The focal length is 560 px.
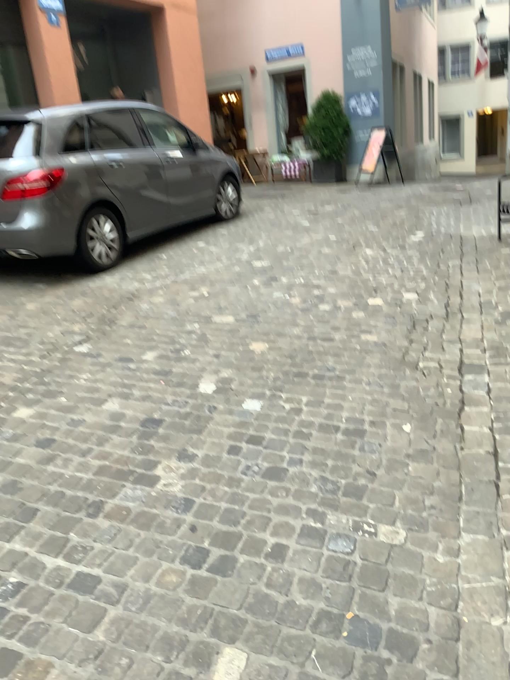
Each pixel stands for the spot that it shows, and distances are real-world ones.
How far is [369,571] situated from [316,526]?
0.26 metres

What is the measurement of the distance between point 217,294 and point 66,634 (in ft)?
10.5

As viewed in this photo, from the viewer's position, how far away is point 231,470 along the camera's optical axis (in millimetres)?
2324

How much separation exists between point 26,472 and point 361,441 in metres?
1.44

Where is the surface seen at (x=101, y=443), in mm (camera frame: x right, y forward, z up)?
(-693, 2557, -503)

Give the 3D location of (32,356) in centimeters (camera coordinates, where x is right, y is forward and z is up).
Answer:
(-141, 358, -15)

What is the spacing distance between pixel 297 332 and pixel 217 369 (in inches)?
28.2

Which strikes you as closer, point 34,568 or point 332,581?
point 332,581

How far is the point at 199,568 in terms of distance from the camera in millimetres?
1835

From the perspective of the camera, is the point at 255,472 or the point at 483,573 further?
the point at 255,472

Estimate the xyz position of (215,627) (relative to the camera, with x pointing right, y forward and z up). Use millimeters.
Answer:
(-111, 1626, -848)

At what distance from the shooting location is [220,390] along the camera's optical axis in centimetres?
299

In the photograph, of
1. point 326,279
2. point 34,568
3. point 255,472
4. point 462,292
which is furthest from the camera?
point 326,279

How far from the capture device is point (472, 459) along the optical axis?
232 cm

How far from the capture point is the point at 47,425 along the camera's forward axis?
2.74 metres

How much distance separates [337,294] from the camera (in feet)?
14.5

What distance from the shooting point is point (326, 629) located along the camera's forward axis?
160cm

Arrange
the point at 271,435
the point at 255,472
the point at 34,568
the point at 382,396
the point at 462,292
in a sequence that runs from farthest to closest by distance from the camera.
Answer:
the point at 462,292 > the point at 382,396 > the point at 271,435 > the point at 255,472 > the point at 34,568

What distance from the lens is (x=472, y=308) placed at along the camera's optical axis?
156 inches

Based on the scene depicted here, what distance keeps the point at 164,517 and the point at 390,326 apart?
2.18 m

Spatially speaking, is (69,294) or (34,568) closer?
(34,568)

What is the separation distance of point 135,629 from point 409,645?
0.77 metres

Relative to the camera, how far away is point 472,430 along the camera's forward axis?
2.52 m
